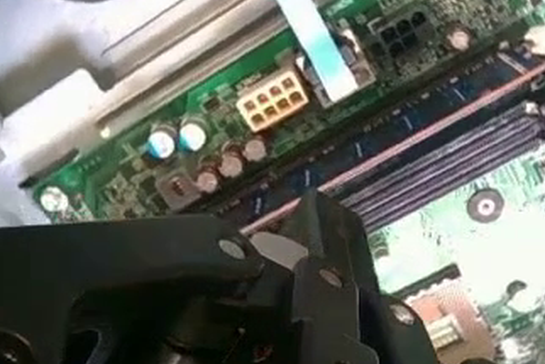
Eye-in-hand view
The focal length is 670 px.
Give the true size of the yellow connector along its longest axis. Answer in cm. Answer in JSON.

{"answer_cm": 1.9}

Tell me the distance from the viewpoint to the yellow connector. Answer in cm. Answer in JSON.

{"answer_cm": 18.8}

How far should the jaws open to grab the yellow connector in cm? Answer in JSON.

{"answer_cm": 1.2}

